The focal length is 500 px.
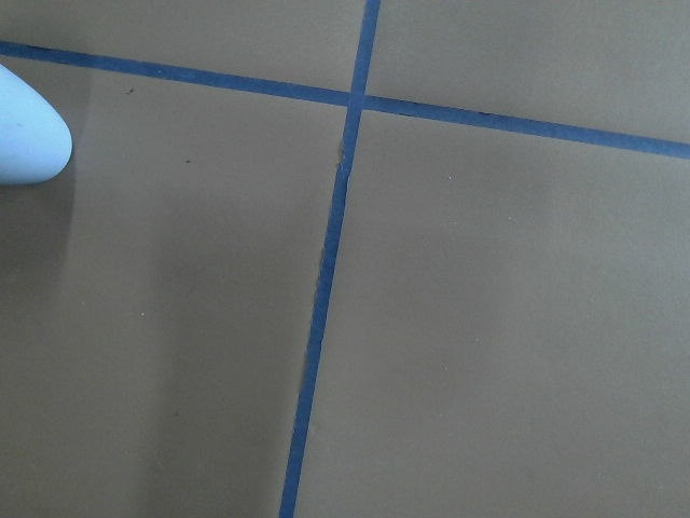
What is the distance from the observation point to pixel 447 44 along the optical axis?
1.147 ft

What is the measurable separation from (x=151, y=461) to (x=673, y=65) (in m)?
0.458

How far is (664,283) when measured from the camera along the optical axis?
34.3cm

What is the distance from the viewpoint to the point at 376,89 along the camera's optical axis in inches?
13.80

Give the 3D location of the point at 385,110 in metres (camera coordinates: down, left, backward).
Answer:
(-0.103, -0.027, -0.350)

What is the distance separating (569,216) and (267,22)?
25.2 cm

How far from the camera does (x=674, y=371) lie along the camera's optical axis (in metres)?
0.342

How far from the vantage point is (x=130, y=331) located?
35.3cm

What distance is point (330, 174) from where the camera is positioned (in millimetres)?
351

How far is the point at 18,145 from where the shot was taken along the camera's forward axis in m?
0.291

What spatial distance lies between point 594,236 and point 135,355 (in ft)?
1.089

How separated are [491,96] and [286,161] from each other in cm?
15.0

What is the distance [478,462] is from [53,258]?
332mm

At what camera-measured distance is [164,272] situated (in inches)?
13.90

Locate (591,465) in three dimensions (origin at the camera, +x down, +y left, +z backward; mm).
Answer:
(143, -168, -342)

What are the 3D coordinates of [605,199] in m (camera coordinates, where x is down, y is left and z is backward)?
(-0.040, -0.179, -0.345)

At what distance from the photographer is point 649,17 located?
0.346m

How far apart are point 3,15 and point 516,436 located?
1.556 ft
